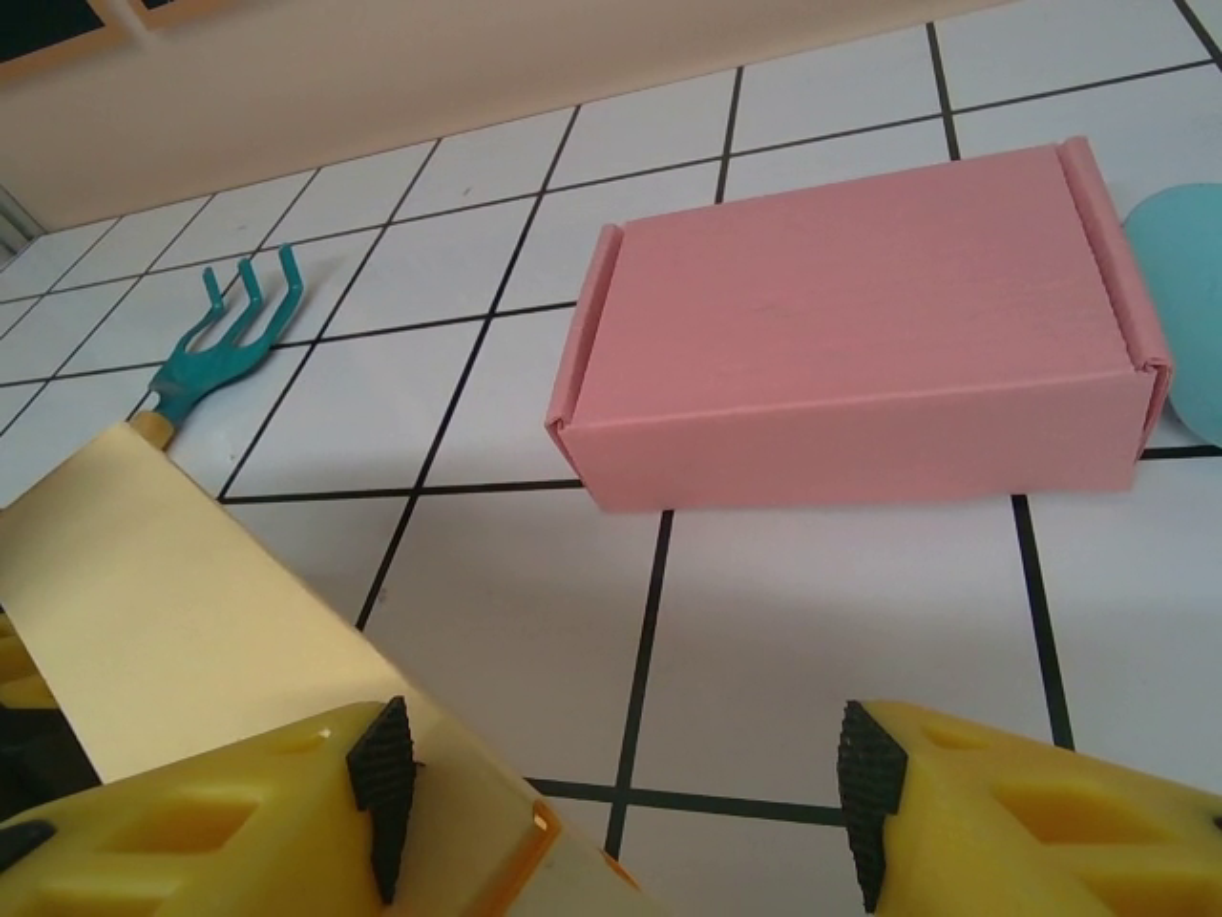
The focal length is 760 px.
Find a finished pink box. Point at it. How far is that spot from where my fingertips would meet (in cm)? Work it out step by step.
Where the fingertips would meet: pixel (627, 745), depth: about 9.3 cm
Finished pink box: pixel (860, 344), depth: about 20.1 cm
Forward = object depth - fingertip depth = 20.1 - 9.3 = 10.8 cm
Right of the fingertips: about 6.5 cm
Down from the fingertips: about -6.7 cm
Distance = sqrt(forward^2 + right^2 + down^2) = sqrt(10.8^2 + 6.5^2 + (-6.7)^2) = 14.3 cm
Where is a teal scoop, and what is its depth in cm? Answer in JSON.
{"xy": [1180, 304], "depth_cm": 21.2}
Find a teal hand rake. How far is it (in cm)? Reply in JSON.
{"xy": [205, 367], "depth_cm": 38.3}
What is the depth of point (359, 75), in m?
0.51
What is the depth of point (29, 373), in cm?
46.2
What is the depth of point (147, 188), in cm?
61.5
